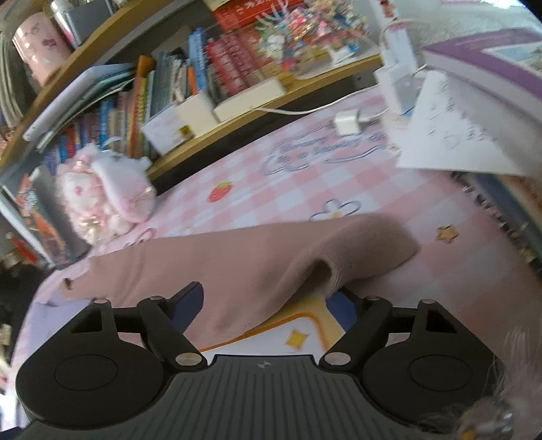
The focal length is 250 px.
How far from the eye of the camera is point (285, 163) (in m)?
0.30

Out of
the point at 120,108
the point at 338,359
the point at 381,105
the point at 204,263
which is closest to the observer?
the point at 338,359

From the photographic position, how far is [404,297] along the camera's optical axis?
0.430 feet

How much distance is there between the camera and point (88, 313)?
7.1cm

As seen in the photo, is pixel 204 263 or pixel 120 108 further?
pixel 120 108

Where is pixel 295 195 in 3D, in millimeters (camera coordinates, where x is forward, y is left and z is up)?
(252, -34, 31)

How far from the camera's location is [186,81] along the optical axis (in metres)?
0.41

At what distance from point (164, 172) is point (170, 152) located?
45mm

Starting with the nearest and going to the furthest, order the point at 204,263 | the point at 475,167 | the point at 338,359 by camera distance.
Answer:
the point at 338,359 < the point at 475,167 < the point at 204,263

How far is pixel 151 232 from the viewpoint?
35.8cm

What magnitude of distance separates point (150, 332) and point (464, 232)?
0.19 m

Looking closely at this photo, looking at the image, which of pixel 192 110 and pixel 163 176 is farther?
pixel 163 176

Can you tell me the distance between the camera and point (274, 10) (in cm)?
32.2

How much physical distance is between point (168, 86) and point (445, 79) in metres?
0.45

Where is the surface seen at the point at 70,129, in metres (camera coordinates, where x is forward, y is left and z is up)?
(0.419, 0.432, 0.217)

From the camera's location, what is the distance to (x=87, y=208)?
371 millimetres

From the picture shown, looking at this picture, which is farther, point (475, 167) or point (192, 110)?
point (192, 110)

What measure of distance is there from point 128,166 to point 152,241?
16.0cm

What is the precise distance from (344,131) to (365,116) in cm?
3.2

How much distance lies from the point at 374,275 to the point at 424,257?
3.8 cm

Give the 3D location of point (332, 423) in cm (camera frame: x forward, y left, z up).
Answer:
(3.6, -1.3, -3.7)

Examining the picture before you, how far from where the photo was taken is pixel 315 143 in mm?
305

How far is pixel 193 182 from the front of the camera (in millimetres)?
405
